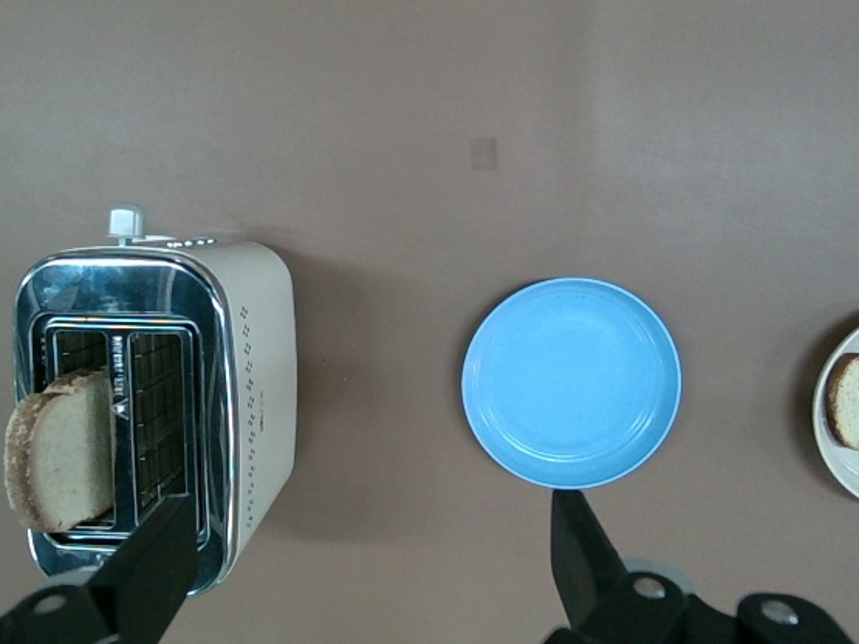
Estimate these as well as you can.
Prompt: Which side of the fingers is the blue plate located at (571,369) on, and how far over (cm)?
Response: Looks like 15.5 cm right.

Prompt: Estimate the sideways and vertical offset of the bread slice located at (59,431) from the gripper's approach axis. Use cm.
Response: Shift 22.1 cm left and 5.5 cm down.

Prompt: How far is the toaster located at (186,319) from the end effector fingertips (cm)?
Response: The gap is 27.2 cm.

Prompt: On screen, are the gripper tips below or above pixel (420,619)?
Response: In the picture, the gripper tips are above pixel (420,619).

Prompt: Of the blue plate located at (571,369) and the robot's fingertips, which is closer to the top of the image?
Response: The blue plate located at (571,369) is closer to the top edge than the robot's fingertips.

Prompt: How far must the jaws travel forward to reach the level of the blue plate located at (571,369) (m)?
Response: Around 0.394 m forward.

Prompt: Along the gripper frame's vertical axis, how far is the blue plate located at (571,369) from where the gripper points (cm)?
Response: Go 5.7 cm down.

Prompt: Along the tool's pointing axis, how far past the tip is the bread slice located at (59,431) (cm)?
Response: 21.5 cm.

